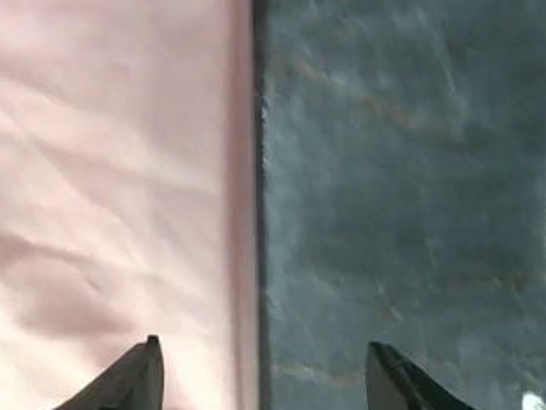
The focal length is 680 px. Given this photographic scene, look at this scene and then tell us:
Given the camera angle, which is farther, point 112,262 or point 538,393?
point 112,262

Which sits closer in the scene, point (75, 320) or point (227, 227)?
point (227, 227)

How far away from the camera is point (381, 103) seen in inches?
7.08

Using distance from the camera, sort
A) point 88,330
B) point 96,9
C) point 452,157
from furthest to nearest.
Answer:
point 88,330 > point 96,9 > point 452,157

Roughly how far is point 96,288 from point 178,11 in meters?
0.088

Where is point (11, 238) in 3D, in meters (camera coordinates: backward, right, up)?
(-0.221, -0.085, -0.011)

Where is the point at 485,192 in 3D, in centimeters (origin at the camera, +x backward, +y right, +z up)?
(-17.6, 5.5, 0.3)

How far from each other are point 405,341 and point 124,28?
11.8cm

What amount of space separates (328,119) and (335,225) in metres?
0.029

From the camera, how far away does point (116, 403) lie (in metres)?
0.105

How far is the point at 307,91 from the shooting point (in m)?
0.185

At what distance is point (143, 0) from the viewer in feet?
0.633

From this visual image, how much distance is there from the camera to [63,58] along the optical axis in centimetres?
20.3

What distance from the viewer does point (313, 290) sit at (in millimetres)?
195

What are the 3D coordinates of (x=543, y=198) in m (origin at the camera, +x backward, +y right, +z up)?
(-0.172, 0.068, 0.002)

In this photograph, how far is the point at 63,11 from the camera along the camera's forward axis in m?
0.200

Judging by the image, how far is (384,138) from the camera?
0.181 meters

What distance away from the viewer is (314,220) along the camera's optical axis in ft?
0.627

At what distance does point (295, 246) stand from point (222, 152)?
3.4 centimetres

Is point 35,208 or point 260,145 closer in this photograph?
point 260,145

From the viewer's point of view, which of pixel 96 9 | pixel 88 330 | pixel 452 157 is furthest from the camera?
pixel 88 330

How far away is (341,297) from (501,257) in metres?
0.045

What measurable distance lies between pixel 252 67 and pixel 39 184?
0.079 metres
